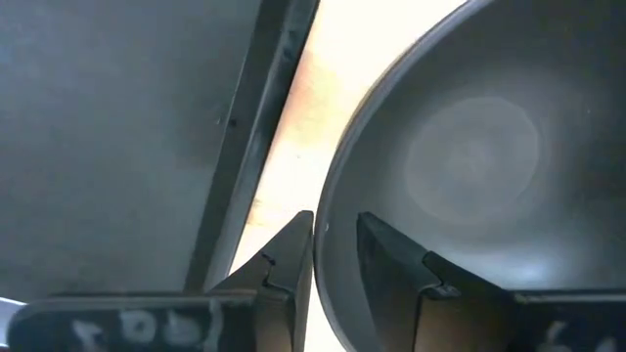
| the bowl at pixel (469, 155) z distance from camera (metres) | 0.142 |
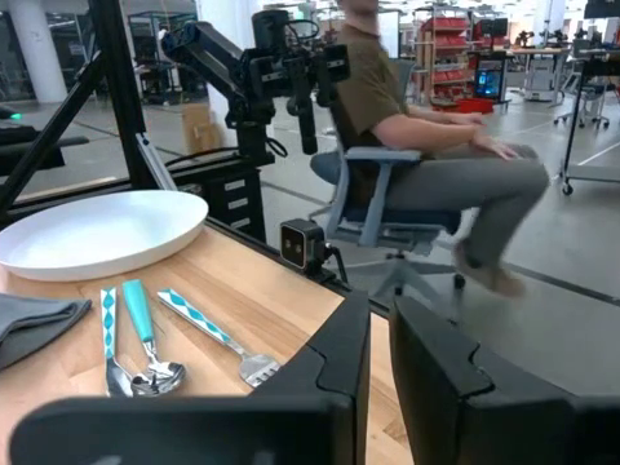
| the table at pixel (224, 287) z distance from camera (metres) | 0.451 |
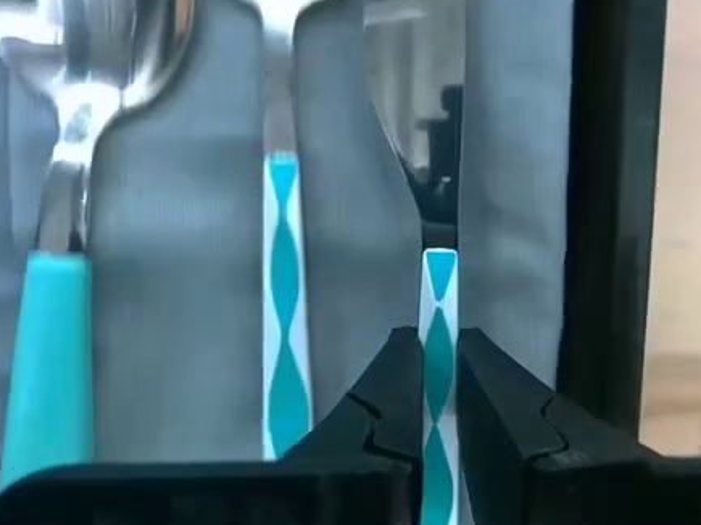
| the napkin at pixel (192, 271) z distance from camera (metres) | 0.116 |
